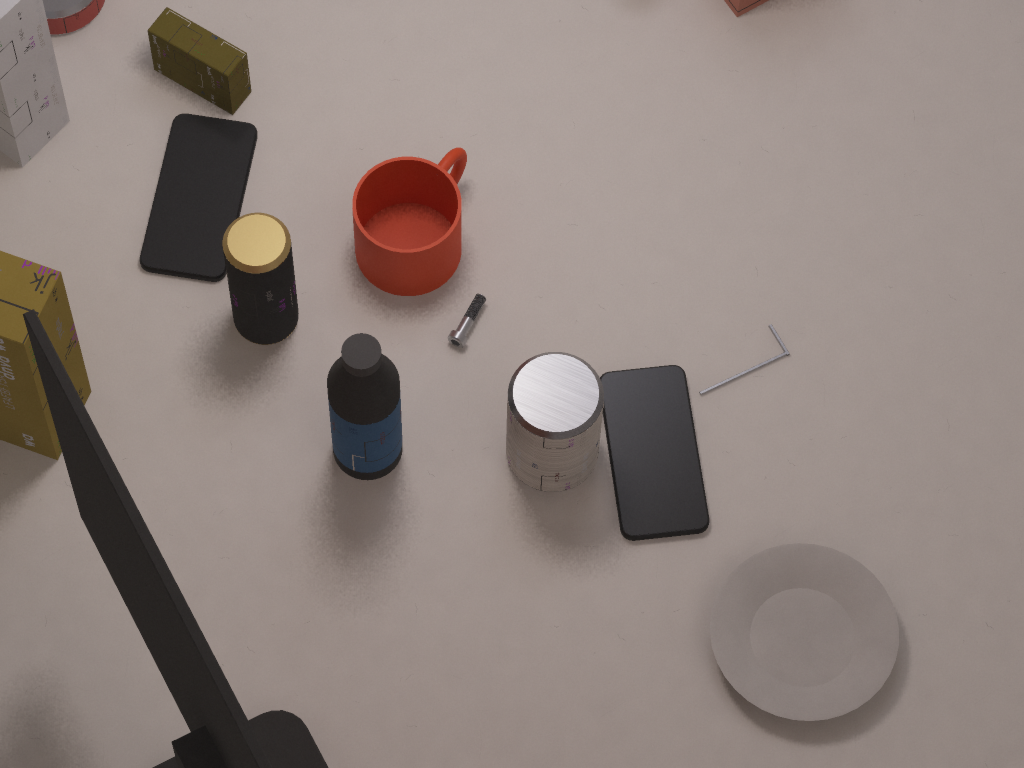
the mug at pixel (409, 223) camera depth ... 2.53 m
the bolt at pixel (466, 322) camera depth ... 2.49 m
the box at pixel (199, 60) range from camera ... 2.53 m
